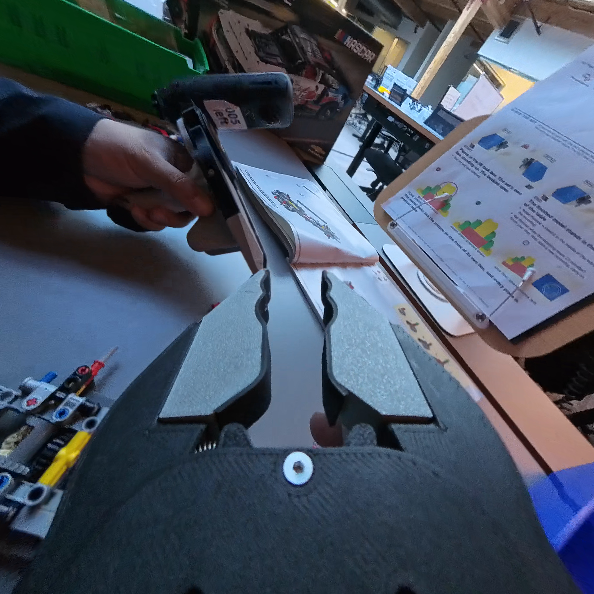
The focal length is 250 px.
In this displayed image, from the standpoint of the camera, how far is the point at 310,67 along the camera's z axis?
1.892 ft

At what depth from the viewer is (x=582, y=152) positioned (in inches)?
13.26

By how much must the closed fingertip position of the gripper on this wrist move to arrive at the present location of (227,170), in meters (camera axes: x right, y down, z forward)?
(-0.065, -0.106, 0.083)

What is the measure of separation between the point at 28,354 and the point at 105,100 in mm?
460

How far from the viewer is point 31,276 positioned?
200 millimetres

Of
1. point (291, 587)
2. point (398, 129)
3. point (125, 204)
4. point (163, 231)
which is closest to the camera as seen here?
point (291, 587)

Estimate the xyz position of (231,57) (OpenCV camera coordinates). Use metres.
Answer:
(-0.152, -0.555, 0.578)

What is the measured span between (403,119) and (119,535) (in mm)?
2184

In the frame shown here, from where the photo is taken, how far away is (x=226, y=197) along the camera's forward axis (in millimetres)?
210

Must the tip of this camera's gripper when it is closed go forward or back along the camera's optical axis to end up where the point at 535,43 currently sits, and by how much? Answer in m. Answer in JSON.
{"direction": "forward", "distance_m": 4.742}

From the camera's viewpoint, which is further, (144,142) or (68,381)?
(144,142)

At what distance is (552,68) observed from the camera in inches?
186.70

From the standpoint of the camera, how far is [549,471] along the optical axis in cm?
31.8

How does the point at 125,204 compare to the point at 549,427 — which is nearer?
the point at 125,204

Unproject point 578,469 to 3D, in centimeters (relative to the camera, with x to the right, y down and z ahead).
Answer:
(31.3, 19.3, 27.8)

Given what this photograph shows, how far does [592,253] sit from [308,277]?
1.173 feet

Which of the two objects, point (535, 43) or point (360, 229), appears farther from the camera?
point (535, 43)

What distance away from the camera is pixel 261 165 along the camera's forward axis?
52.3cm

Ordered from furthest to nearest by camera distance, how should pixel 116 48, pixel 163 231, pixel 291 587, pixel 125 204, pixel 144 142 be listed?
pixel 116 48 → pixel 163 231 → pixel 125 204 → pixel 144 142 → pixel 291 587

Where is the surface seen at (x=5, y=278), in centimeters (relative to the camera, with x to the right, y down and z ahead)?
(-22.3, -1.4, 19.1)

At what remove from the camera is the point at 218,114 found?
0.235 m

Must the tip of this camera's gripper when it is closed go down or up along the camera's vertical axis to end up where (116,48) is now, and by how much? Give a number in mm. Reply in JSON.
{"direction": "up", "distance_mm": 356}

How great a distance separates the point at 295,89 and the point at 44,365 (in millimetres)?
726

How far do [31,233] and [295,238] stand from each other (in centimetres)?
26.1

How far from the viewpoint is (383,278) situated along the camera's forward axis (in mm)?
432

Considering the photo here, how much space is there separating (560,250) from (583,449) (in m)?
0.311

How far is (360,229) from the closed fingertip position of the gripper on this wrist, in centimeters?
42.8
